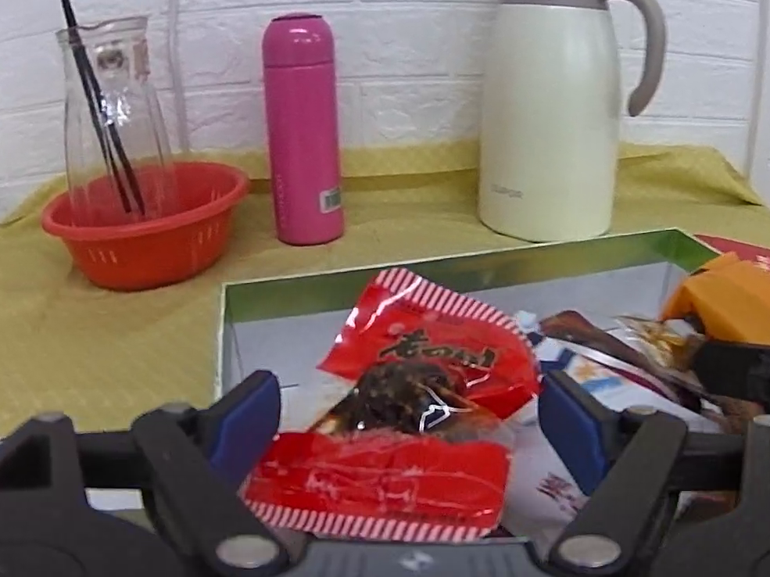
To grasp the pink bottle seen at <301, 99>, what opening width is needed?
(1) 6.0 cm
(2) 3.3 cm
1
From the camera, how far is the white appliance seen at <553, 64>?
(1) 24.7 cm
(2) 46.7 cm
2
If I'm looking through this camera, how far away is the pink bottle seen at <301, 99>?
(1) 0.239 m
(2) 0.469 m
2
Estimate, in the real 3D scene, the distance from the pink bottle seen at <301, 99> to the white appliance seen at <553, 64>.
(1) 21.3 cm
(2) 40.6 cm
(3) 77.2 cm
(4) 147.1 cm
1
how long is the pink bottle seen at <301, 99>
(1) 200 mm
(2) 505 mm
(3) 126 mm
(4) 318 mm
1
